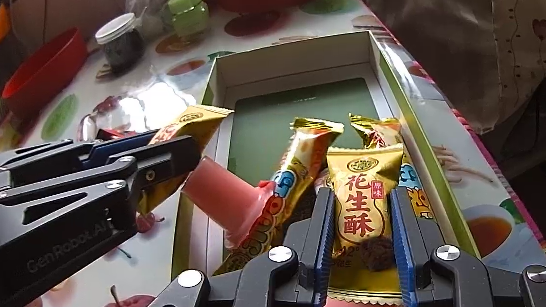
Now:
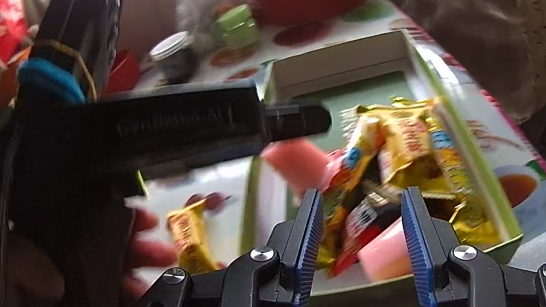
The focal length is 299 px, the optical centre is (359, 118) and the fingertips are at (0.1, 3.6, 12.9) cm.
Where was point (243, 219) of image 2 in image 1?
[173, 247]
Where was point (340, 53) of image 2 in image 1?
[298, 51]
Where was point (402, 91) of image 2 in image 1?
[363, 102]
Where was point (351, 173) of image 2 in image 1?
[281, 204]
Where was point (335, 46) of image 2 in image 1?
[293, 44]
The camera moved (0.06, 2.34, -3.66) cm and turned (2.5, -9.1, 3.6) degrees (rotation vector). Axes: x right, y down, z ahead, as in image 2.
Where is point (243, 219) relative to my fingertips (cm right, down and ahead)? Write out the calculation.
Same point in image 1: (173, 247)
Lens distortion: too large to triangulate
Depth by eye ≈ 16.5 cm
Right of the camera ≈ -7.0 cm
Down from the camera ≈ 6.1 cm
Offset = (right, down, depth) - fingertips = (-7.0, 6.1, 16.5) - (0.1, 3.6, 12.9) = (-7.1, 2.5, 3.6) cm
Between the fingers? no
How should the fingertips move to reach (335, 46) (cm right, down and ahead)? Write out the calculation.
Same point in image 1: (293, 44)
Lens distortion: small
Corrected for the turn = (293, 44) rotated by (-2.5, 9.1, -3.6) degrees = (338, 62)
Shift in y = 62 - 46 = 16 px
Pixels from centre = 62 - 118 = -56 px
Depth = (focal length * move down - pixels from centre * move ahead) / shift = (299 * 2.34 - (-56) * (-3.66)) / 16 = (699.66 - 204.96) / 16 = 494.7 / 16 = 30.9 cm
Right of the camera ≈ -2.5 cm
Down from the camera ≈ -7.6 cm
Offset = (right, down, depth) - fingertips = (-2.5, -7.6, 30.9) - (0.1, 3.6, 12.9) = (-2.6, -11.2, 18.0) cm
Between the fingers? no
